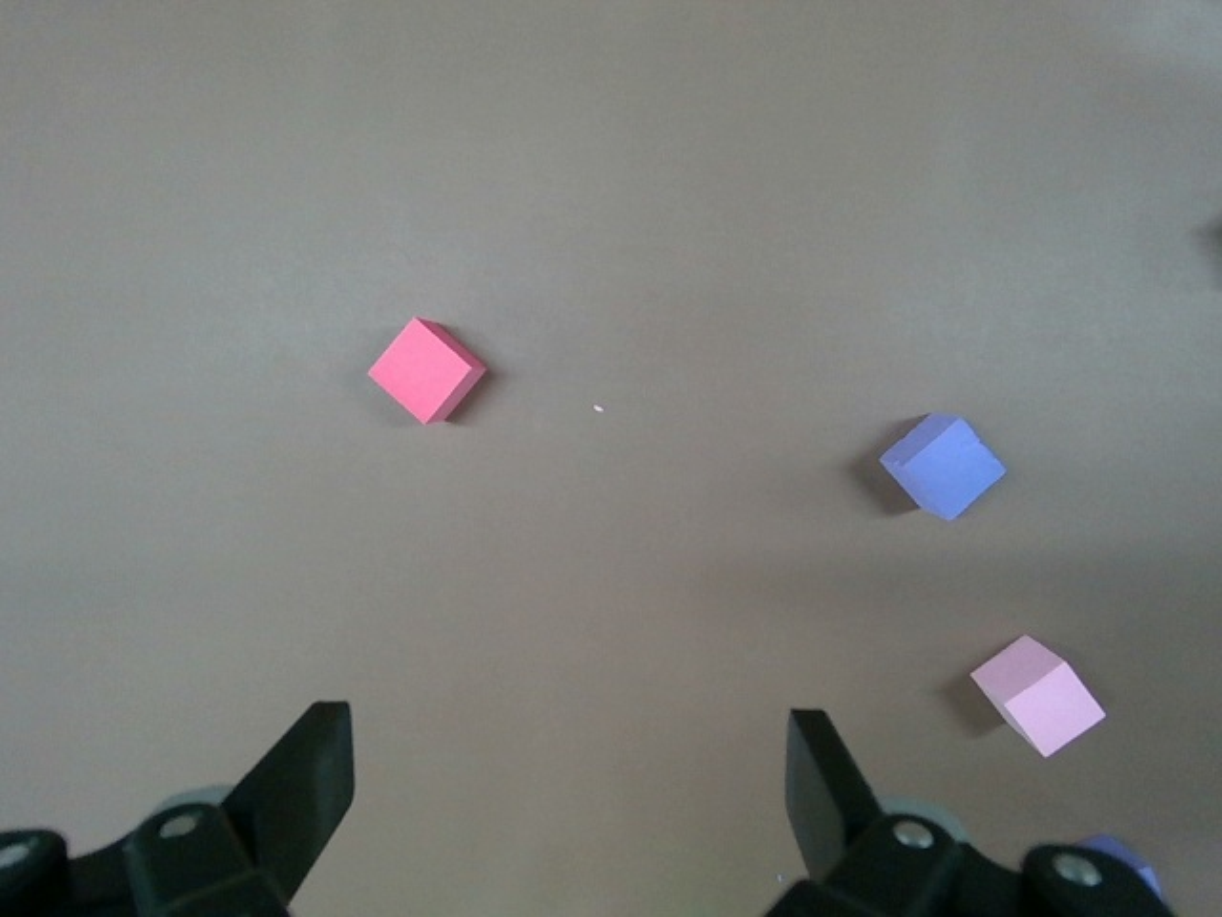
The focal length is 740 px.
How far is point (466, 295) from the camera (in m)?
0.632
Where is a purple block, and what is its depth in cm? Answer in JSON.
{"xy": [940, 463], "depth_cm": 58.1}
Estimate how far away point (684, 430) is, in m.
0.640
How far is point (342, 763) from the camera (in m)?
0.148
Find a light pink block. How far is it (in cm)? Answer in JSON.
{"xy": [1028, 682], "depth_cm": 59.9}
